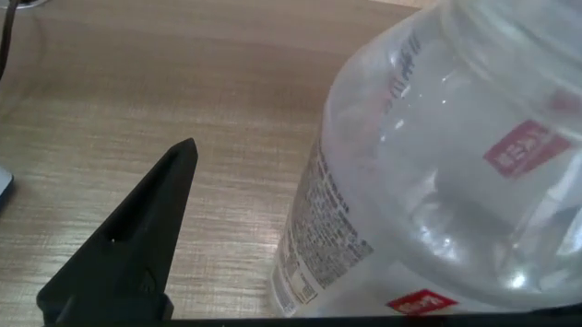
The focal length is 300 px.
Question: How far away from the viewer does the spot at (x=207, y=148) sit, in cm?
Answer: 23.5 cm

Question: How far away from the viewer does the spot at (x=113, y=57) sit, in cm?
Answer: 27.3 cm

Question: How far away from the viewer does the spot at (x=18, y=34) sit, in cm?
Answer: 26.8 cm

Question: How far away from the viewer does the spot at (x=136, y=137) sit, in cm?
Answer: 23.1 cm

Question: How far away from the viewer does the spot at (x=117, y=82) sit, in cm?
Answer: 25.8 cm

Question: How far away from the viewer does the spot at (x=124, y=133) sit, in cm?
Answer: 23.2 cm

